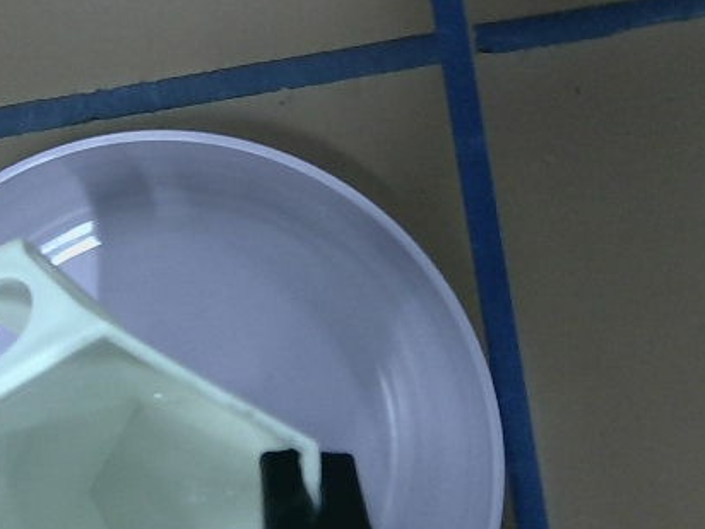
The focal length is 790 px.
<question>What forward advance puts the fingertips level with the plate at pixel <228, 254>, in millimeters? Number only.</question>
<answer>96</answer>
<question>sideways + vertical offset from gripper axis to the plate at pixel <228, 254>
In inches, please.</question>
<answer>left: 0.8 and up: 1.3</answer>
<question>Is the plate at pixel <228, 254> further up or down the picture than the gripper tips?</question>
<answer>up</answer>
